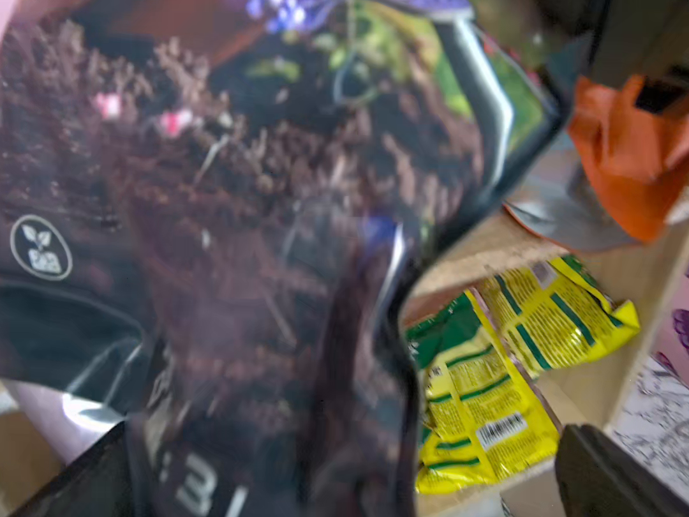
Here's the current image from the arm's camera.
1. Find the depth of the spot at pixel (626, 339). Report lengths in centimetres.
Around 31.5 centimetres.
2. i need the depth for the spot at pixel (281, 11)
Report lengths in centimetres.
Roughly 6.3 centimetres from the viewpoint.
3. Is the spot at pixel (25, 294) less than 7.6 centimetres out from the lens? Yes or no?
no
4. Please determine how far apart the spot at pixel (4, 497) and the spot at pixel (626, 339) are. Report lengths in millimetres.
Roughly 365 millimetres.
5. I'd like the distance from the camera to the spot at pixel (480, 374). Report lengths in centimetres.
That's 36.6 centimetres.
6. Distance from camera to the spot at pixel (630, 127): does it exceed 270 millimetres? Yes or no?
no
